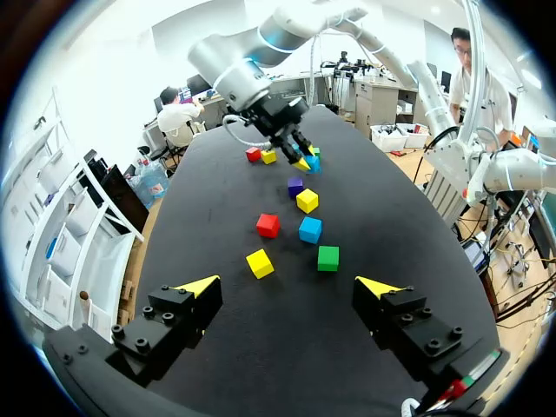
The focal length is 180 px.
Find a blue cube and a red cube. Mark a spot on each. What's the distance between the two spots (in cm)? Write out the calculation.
Blue cube: pixel (311, 226), depth ~ 30.0 cm
Red cube: pixel (269, 223), depth ~ 31.6 cm
Offset in the image plane ~ 7.0 cm
Depth offset = 31.6 - 30.0 = 1.6 cm
Total distance = sqrt(offset in the image plane**2 + depth offset**2) = sqrt(7.0**2 + 1.6**2) = 7.2 cm
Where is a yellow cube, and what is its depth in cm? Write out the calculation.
Pixel: (261, 267)
Edge pixels: (254, 253), (266, 274)
Span in pixels = sqrt((266 - 254)**2 + (274 - 253)**2) = 24 px
Real span ~ 3.8 cm
Distance from the camera = focal length * real span / span in pixels = 180 * 3.8 / 24 = 28.5 cm
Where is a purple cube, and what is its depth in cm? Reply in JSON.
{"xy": [294, 182], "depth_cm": 38.0}
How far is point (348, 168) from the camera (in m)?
0.438
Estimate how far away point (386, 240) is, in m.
0.291
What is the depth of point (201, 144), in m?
0.702
